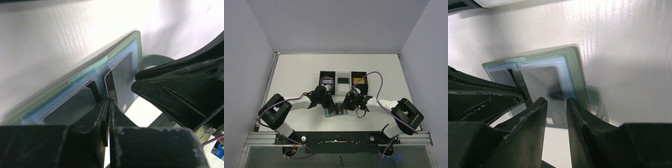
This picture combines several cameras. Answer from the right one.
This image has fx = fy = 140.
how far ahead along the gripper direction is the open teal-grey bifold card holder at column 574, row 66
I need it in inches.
0.6 inches along the approach axis.

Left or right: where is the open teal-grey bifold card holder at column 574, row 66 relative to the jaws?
Hmm, right.

